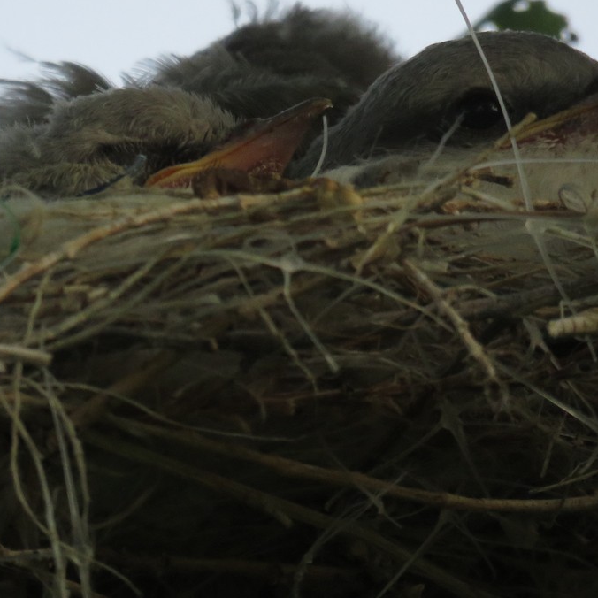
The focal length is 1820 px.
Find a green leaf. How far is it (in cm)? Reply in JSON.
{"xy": [527, 19], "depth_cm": 25.9}
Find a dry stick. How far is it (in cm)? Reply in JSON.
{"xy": [364, 479], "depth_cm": 16.3}
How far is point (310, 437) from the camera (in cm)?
16.6
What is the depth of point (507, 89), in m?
0.231
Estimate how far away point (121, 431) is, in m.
0.163
